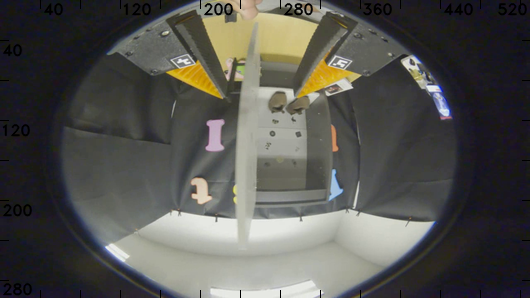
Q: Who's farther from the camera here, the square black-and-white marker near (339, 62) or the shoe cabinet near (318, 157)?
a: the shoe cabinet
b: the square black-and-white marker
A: a: the shoe cabinet
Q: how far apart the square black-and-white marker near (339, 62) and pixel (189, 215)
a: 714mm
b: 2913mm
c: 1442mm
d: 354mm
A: c: 1442mm
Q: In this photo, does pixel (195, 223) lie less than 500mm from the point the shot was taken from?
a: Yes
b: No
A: b: No
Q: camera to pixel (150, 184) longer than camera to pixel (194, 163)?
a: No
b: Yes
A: a: No
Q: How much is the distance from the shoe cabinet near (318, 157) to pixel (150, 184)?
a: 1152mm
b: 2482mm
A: a: 1152mm
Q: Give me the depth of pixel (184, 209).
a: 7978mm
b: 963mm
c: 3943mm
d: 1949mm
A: b: 963mm
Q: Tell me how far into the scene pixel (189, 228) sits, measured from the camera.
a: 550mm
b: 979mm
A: b: 979mm
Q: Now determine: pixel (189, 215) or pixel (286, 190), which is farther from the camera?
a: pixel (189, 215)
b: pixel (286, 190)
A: a: pixel (189, 215)
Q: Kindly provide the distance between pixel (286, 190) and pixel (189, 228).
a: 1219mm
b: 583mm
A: a: 1219mm
